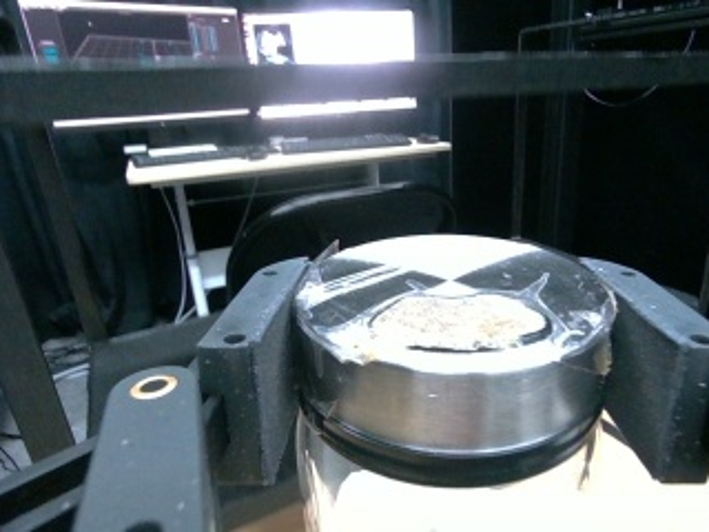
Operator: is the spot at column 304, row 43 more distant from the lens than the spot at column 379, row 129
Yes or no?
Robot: no
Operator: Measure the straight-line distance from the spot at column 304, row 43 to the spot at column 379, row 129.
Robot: That's roughly 0.48 metres.
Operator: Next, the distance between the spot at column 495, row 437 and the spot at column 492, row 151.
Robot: My estimate is 1.46 metres.
